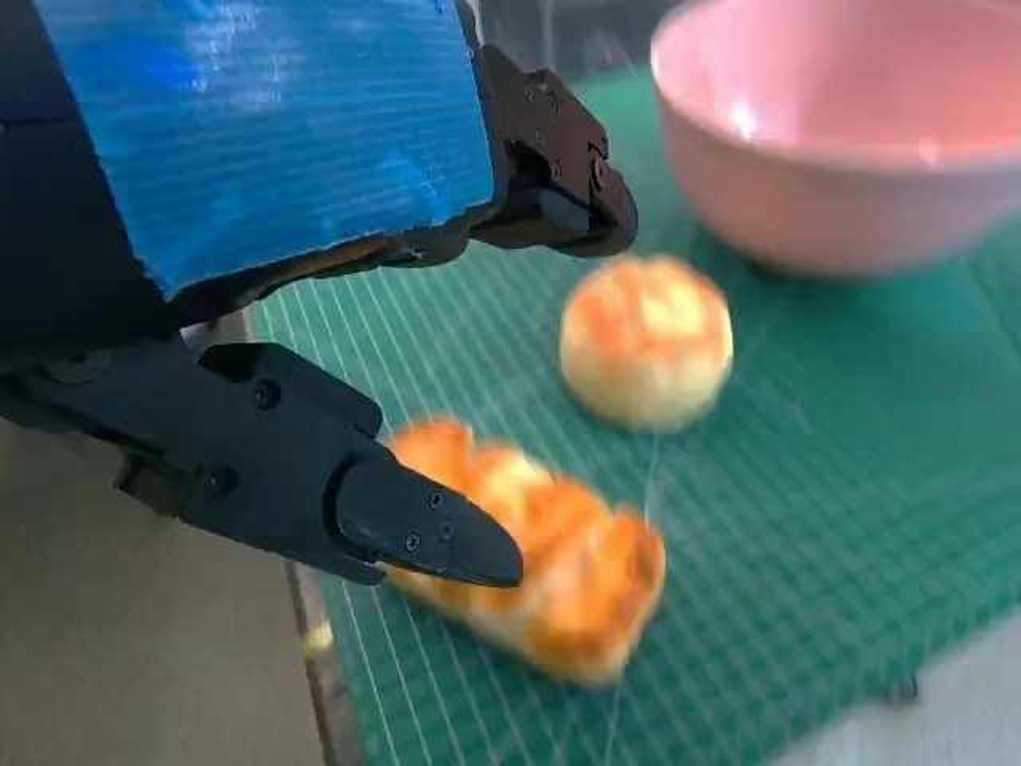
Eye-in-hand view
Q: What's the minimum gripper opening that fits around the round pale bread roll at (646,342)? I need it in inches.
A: 2.7
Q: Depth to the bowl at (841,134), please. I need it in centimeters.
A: 36.7
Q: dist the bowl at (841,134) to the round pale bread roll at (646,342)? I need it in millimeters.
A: 229
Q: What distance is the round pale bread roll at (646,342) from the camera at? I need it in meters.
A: 0.245
